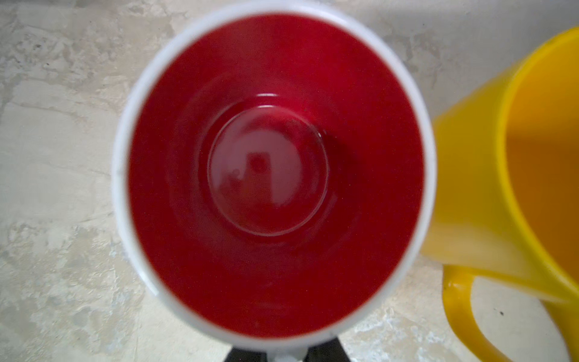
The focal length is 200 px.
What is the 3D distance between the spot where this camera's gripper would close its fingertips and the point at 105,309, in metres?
0.156

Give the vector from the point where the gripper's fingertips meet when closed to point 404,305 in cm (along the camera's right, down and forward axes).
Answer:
(8.3, 3.2, 4.6)

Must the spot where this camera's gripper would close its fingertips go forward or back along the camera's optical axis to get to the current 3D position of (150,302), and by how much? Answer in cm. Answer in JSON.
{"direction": "forward", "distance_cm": 5.9}

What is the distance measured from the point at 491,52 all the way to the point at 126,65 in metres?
0.312

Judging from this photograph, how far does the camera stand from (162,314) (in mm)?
152

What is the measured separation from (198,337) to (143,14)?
0.268 m

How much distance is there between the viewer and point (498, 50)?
0.533ft

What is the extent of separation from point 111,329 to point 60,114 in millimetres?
180

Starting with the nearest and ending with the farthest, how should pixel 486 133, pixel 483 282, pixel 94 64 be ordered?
pixel 486 133 → pixel 483 282 → pixel 94 64

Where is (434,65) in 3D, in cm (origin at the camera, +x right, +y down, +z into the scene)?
(12.0, -8.6, 16.4)

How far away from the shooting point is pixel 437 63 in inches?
6.47

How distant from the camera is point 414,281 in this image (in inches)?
5.61

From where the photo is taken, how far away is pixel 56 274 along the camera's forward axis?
16.2cm

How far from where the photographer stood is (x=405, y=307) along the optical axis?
0.140m

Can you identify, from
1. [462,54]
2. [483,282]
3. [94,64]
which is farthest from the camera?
[94,64]

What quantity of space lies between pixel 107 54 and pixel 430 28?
0.946 ft

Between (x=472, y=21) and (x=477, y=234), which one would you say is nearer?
(x=477, y=234)

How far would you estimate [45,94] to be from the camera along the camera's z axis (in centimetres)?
18.8

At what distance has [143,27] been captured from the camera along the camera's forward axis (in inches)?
7.54

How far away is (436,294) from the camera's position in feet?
0.460

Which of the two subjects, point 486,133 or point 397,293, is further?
point 397,293

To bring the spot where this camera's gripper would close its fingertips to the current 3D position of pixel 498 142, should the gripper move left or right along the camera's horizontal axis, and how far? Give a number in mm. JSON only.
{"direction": "right", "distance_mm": 60}

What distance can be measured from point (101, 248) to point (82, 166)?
0.226 ft

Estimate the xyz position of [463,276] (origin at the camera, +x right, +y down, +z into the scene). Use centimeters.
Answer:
(9.7, 5.0, 11.1)

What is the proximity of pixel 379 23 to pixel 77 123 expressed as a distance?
0.913ft

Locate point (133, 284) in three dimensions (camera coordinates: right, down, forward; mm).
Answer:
(-118, 76, 157)

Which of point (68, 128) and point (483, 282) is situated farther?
point (68, 128)
